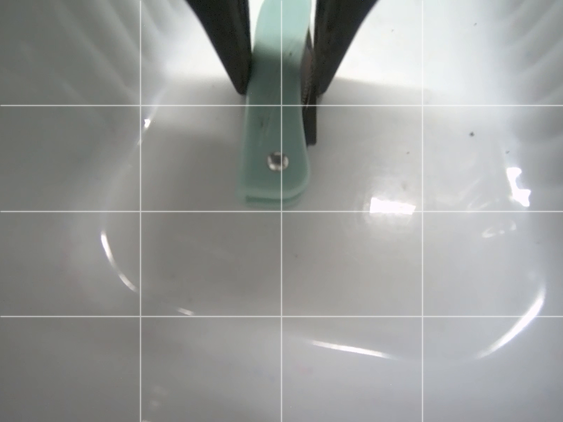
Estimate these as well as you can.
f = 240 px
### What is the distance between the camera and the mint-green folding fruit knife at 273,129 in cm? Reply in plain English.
Around 7.3 centimeters.

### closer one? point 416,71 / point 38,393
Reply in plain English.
I'd say point 38,393.

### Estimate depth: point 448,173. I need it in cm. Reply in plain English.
Looks like 7.3 centimeters.

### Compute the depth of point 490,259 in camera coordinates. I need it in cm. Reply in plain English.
6.2 centimeters or so.

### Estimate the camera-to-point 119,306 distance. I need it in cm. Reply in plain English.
Maybe 6.1 centimeters.

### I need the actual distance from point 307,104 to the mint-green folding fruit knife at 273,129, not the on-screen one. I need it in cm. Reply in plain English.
Somewhere around 1.7 centimeters.

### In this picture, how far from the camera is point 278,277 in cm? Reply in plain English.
Point 278,277 sits about 6.2 centimeters away.

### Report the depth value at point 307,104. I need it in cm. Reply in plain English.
Roughly 8.1 centimeters.

